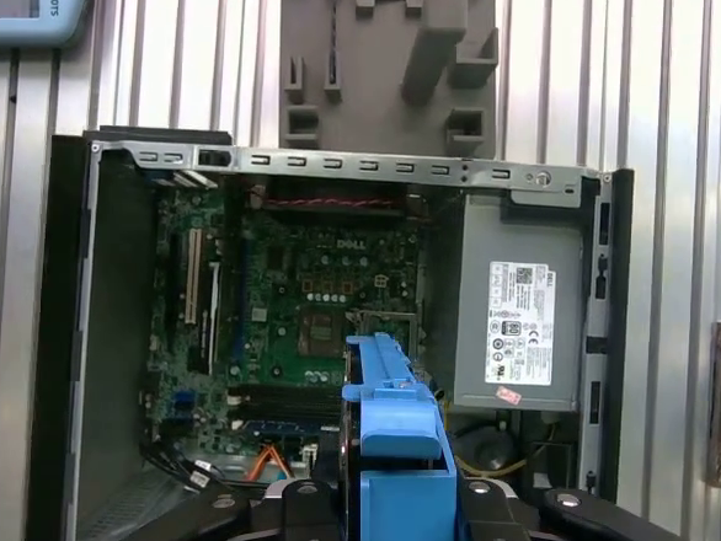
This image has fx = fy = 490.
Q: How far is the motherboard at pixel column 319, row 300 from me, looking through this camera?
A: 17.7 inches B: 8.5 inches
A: A
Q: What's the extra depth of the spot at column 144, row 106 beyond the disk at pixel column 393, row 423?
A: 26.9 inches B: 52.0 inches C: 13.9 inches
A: C
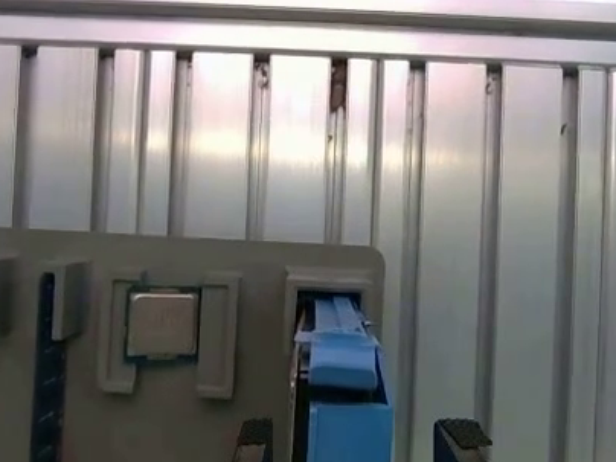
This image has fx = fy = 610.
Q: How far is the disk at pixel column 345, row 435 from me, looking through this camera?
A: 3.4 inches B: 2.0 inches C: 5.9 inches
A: C
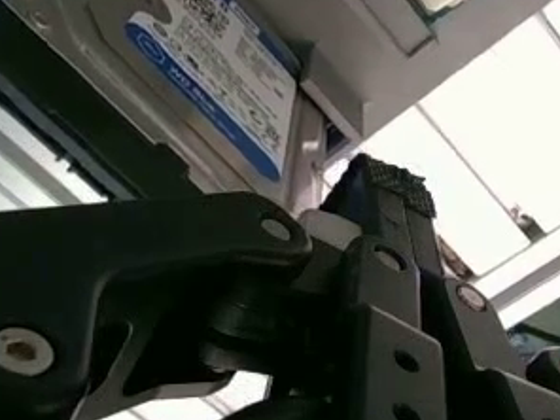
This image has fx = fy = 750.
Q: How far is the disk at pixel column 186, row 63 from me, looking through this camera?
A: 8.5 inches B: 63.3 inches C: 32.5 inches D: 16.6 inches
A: A
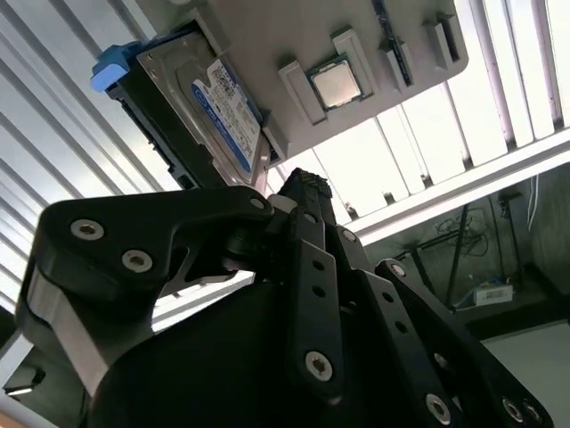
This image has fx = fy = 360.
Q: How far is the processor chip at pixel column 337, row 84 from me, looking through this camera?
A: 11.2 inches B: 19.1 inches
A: A
